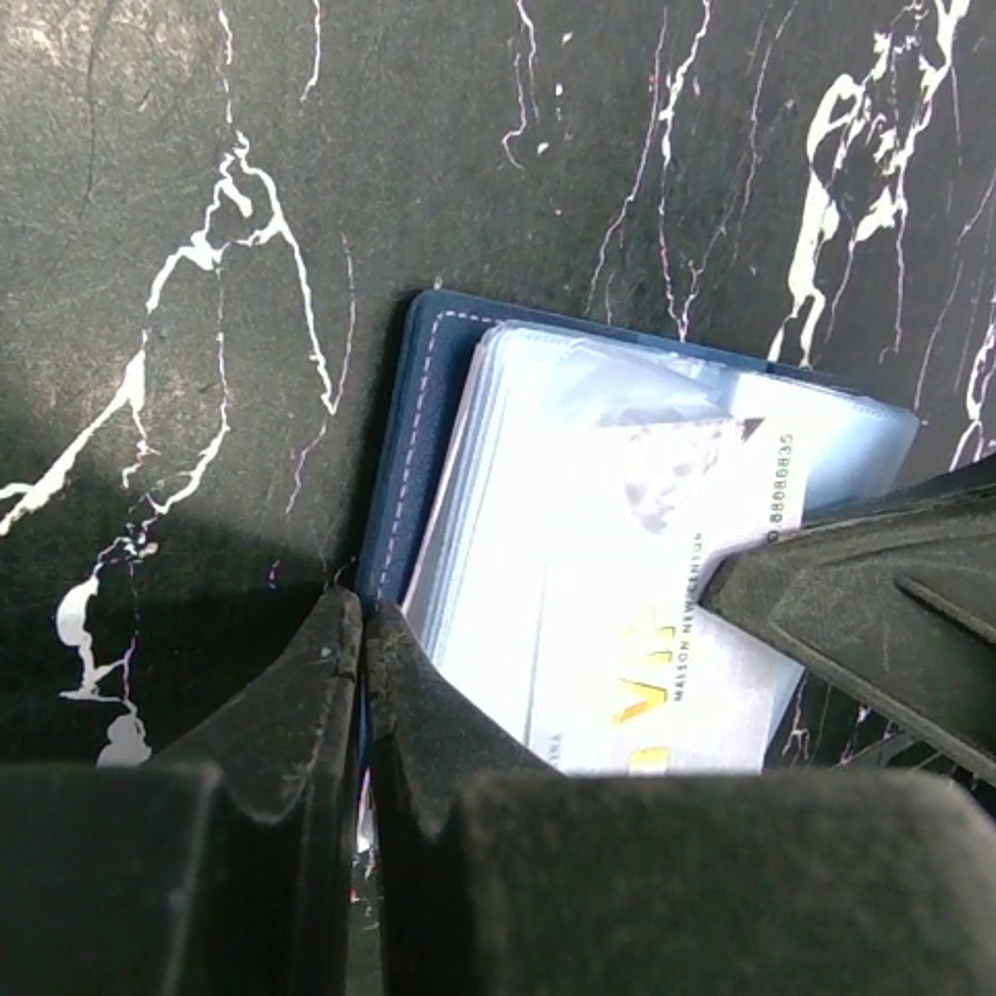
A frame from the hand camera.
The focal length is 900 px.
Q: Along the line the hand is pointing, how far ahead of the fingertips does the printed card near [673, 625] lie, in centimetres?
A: 1.8 centimetres.
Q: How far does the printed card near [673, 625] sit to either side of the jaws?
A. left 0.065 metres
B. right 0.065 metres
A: B
